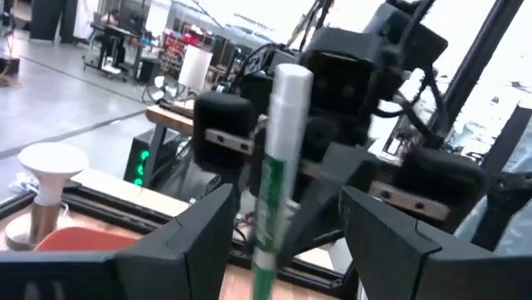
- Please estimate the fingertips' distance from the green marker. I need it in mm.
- Approximately 47 mm.
